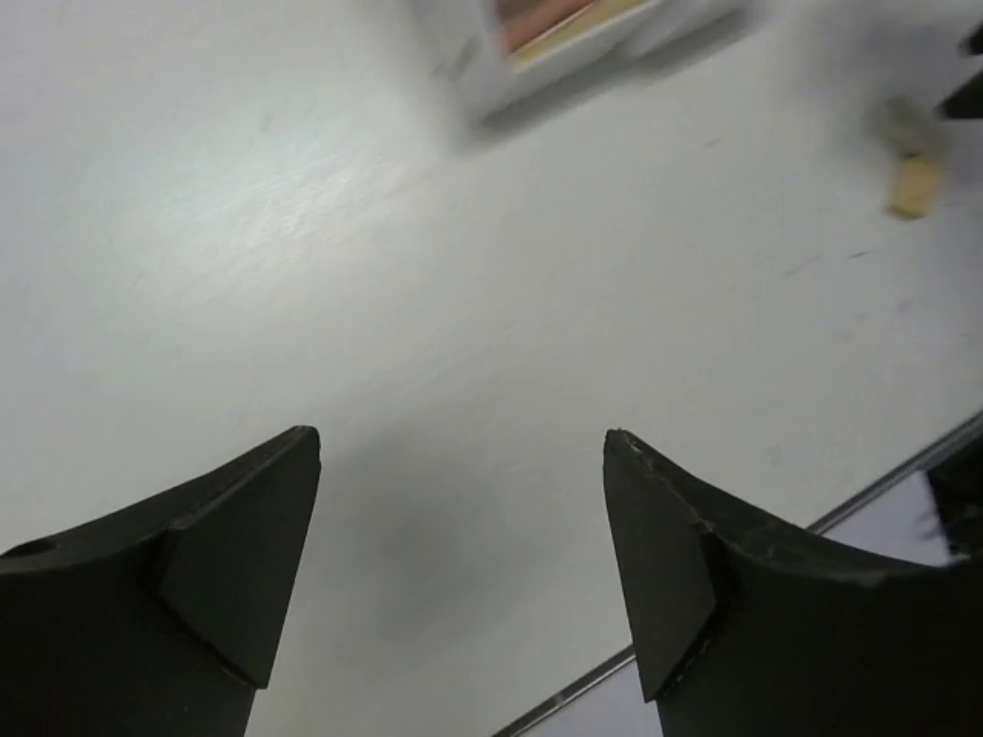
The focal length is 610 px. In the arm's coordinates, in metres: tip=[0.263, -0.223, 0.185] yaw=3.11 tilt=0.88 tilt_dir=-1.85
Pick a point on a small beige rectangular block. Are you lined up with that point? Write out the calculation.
Small beige rectangular block: pixel (919, 172)
Where the gripper would land if it went straight down: (380, 394)
Gap right in the picture ≈ 0.345 m
Gap up in the picture ≈ 0.138 m
Picture right, in the arm's axes = (cos(yaw), sin(yaw)) = (cos(3.11), sin(3.11)) = (-1.000, 0.032)
Picture up, in the arm's axes = (-sin(yaw), cos(yaw)) = (-0.032, -1.000)
Move = gap right · picture right + gap up · picture up = 0.345 · (-1.000, 0.032) + 0.138 · (-0.032, -1.000) = (-0.349, -0.127) m
Target = tip + move = (0.263, -0.223) + (-0.349, -0.127) = (-0.086, -0.350) m
Length of the move = √((-0.349)² + (-0.127)²) = 0.371 m
Lined up (within 0.02 m)? 0.371 ≥ 0.02, so no
